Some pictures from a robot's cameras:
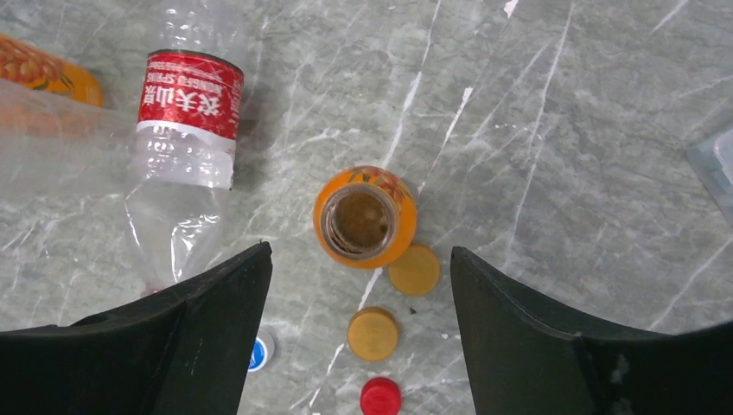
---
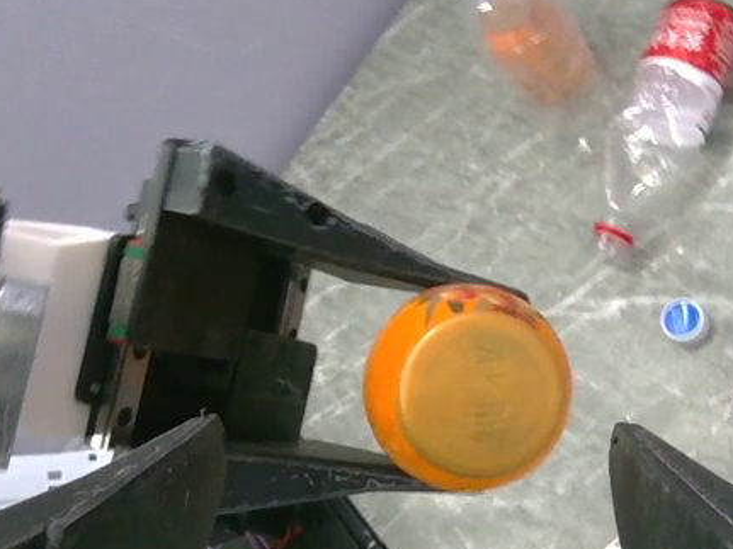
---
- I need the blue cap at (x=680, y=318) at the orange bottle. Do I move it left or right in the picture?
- Left
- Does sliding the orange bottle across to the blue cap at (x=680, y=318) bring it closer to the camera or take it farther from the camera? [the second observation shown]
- Farther
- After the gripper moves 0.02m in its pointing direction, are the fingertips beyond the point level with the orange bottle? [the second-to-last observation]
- No
